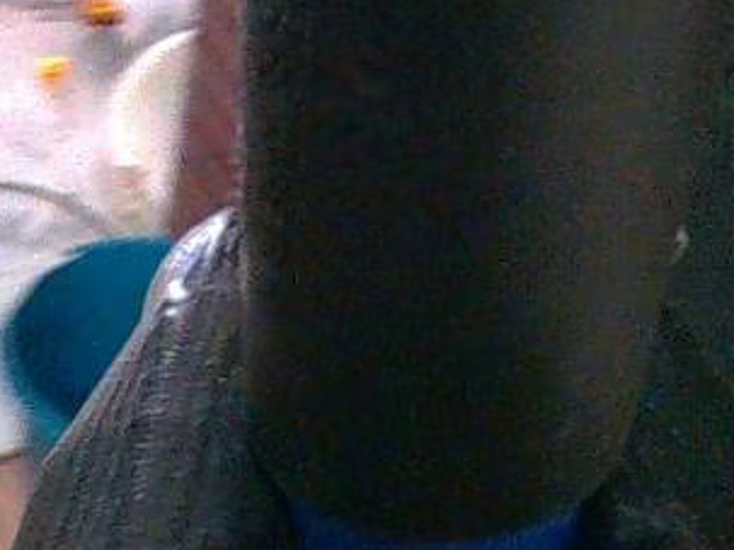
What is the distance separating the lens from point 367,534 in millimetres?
63

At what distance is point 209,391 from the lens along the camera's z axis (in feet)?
0.21

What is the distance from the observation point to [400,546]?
0.06 meters

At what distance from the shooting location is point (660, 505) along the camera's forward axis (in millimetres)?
62

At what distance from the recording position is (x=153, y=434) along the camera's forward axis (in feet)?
0.20

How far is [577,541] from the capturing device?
0.213 feet
